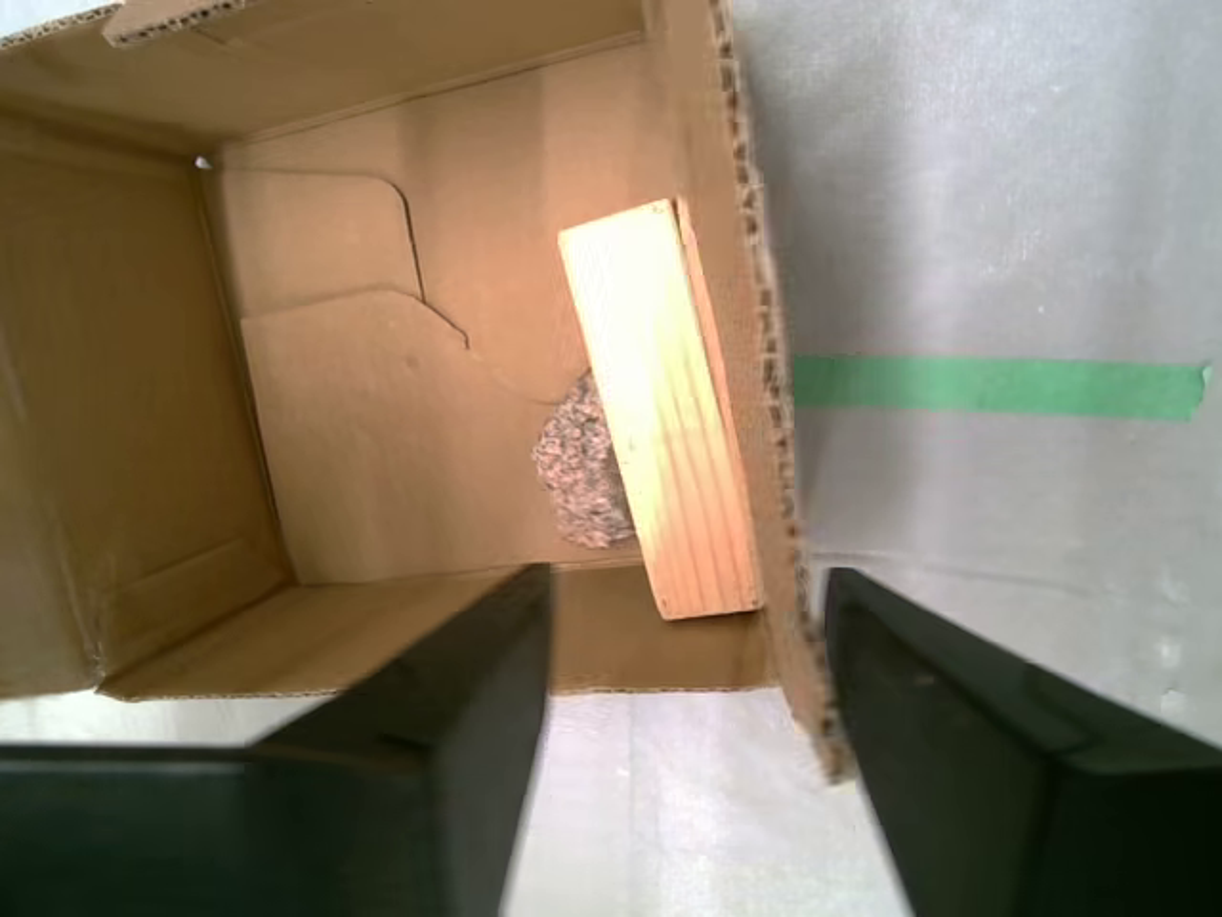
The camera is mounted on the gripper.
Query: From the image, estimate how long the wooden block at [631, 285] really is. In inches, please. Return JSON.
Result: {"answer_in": 4.8}
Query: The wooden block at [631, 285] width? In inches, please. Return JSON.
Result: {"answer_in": 1.3}
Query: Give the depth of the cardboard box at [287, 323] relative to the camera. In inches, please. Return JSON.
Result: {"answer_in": 12.3}
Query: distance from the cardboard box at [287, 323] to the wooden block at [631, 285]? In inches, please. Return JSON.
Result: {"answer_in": 6.9}
